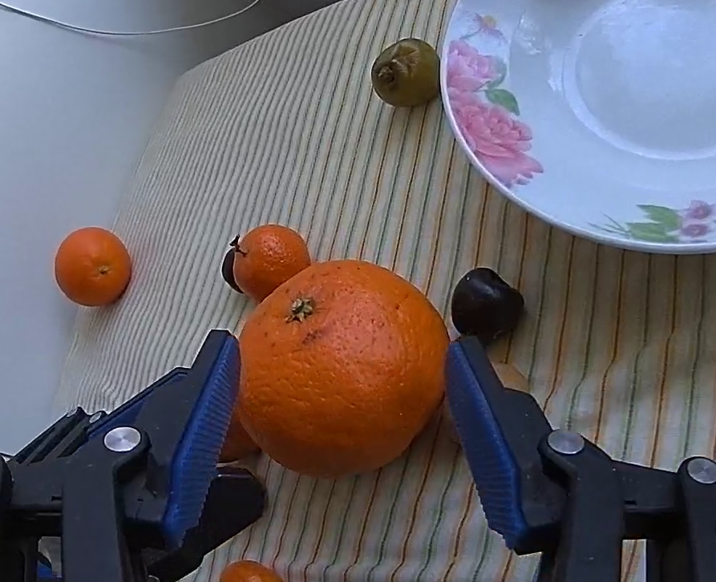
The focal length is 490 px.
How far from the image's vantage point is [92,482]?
6.6cm

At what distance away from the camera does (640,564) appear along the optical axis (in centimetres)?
10.5

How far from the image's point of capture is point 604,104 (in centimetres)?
15.5

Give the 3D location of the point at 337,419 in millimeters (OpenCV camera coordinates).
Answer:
(-5, 35, 133)

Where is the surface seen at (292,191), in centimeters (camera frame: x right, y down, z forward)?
(-3.6, -5.3, 26.2)

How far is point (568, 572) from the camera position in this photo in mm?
54

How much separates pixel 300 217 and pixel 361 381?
13.8cm

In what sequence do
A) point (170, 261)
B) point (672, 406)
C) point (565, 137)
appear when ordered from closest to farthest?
point (672, 406) < point (565, 137) < point (170, 261)

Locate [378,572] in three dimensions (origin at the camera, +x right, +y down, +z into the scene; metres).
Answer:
(0.008, 0.100, 0.153)

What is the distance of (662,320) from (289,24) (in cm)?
33.5

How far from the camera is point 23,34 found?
13.49 inches

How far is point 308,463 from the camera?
142 millimetres

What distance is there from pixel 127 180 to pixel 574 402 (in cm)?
45.8

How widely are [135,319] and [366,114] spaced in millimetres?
219

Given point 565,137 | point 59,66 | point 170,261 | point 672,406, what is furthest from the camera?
point 59,66

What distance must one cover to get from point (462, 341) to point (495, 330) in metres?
0.042

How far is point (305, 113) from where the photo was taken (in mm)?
278

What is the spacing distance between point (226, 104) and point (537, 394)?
317mm

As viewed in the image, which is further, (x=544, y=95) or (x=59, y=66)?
(x=59, y=66)

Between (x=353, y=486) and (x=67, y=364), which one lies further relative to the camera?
(x=67, y=364)

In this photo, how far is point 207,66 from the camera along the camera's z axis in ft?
1.348

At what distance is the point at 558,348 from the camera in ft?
0.488

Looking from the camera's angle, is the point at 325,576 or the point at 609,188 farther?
the point at 325,576
